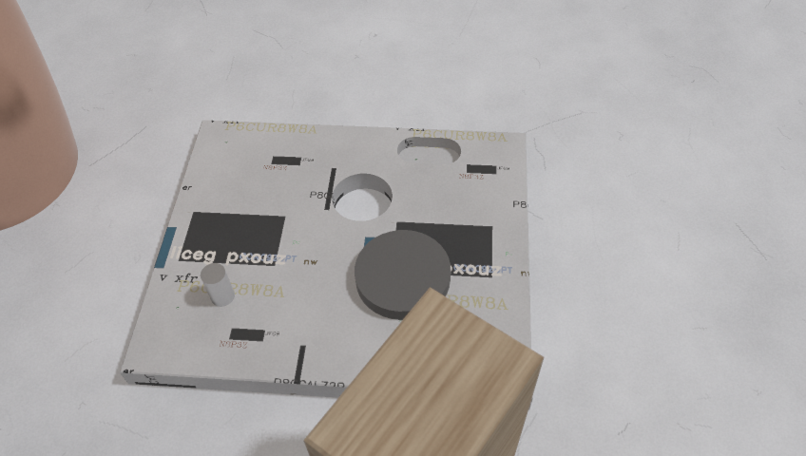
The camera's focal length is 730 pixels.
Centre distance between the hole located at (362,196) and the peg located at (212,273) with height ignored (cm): 7
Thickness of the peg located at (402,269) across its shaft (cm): 4
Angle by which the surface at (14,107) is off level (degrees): 87
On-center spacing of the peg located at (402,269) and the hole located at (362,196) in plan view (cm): 4
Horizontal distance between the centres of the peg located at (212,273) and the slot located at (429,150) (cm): 10
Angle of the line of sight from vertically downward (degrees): 36
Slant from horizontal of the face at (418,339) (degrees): 0
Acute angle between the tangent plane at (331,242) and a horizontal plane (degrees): 0
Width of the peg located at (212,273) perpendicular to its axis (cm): 1
